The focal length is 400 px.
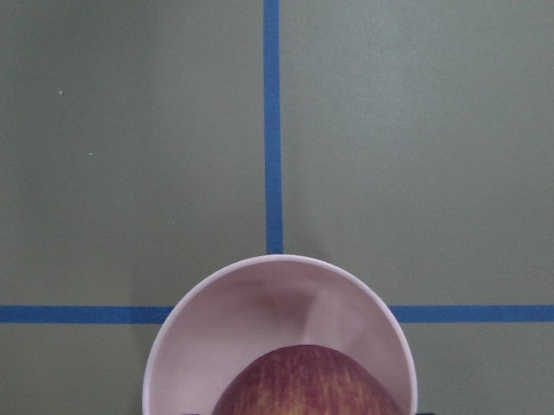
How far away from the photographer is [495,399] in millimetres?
234

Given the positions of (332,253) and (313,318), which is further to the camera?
(332,253)

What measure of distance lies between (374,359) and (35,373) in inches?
7.43

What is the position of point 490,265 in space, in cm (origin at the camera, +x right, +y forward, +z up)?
(12.9, 24.4, -3.4)

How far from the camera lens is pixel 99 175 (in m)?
0.242

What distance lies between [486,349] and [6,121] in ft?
1.050

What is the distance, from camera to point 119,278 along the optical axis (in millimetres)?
235

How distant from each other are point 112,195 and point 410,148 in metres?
0.185

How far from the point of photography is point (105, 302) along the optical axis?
233mm

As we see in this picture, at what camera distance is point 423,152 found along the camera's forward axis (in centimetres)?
25.1

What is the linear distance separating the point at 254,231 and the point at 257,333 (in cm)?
5.9

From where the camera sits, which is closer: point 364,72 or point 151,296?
point 151,296

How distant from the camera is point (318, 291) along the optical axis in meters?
0.213

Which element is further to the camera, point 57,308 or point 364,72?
point 364,72

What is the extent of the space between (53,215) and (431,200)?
228mm

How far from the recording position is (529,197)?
0.819 ft

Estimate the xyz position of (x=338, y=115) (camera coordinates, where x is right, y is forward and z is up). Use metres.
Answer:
(0.039, 0.252, 0.059)

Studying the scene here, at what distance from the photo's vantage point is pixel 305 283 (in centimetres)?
21.1

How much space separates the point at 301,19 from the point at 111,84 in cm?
12.7

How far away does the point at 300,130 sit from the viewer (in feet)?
0.819

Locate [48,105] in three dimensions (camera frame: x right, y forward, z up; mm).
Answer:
(-140, 246, 64)
